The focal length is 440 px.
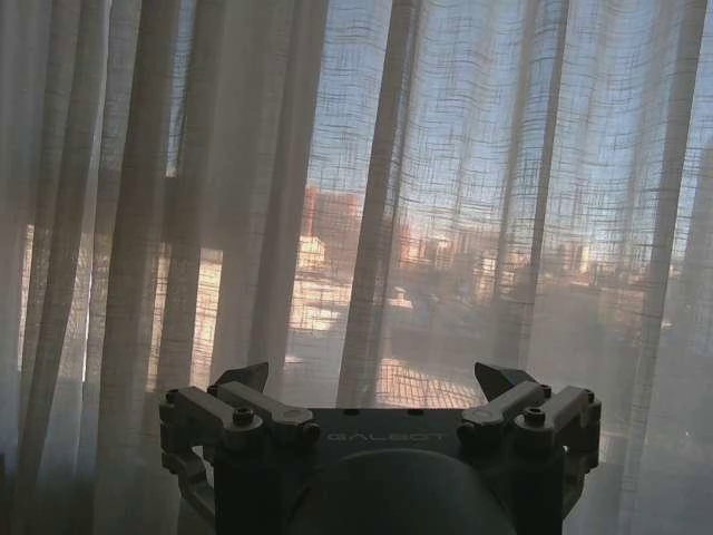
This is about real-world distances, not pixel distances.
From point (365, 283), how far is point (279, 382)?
219 millimetres

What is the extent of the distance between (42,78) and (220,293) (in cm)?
47.4

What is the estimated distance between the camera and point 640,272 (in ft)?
2.17

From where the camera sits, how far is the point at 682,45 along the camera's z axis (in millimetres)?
651

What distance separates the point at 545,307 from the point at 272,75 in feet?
1.89

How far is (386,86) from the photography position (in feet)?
2.30

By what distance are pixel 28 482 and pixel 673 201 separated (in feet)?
3.72

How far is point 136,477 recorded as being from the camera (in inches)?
28.66

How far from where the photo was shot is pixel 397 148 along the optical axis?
70.1 cm

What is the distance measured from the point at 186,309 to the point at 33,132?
40.1 centimetres

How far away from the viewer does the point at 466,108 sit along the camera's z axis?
71.0 cm

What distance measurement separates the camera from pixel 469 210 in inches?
27.66

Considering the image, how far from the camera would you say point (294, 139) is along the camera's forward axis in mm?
705

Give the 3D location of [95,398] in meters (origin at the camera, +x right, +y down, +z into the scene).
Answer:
(-0.441, 0.219, 0.736)

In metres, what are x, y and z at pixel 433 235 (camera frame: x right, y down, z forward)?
(0.132, -0.056, 0.702)

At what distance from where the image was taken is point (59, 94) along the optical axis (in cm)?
72.3

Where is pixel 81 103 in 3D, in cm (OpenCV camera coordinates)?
(-45.5, -28.2, 72.2)

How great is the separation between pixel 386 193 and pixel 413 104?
0.15 metres
